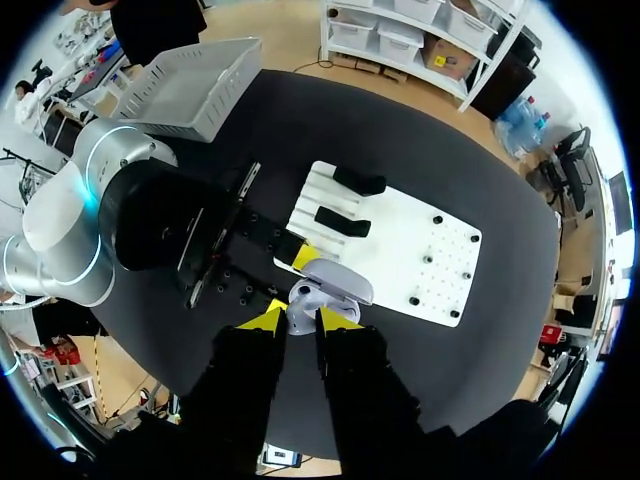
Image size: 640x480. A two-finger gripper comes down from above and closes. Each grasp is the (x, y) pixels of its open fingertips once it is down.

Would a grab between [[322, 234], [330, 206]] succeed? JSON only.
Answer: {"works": true}

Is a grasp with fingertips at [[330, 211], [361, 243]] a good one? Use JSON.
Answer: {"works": false, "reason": "slips"}

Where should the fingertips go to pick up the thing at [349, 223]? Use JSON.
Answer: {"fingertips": [[334, 240], [345, 210]]}

